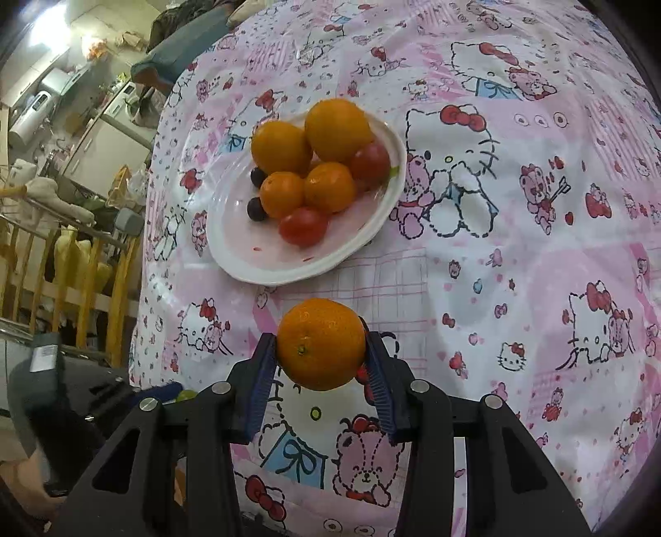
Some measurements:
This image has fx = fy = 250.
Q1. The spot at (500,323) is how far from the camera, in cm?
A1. 12.1

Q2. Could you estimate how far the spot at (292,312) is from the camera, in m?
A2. 0.121

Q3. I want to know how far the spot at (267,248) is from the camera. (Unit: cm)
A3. 22.4

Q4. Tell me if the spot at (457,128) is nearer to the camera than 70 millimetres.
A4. No.

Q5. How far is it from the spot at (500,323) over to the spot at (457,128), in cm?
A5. 15.4

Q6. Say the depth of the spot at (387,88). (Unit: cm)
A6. 21.4

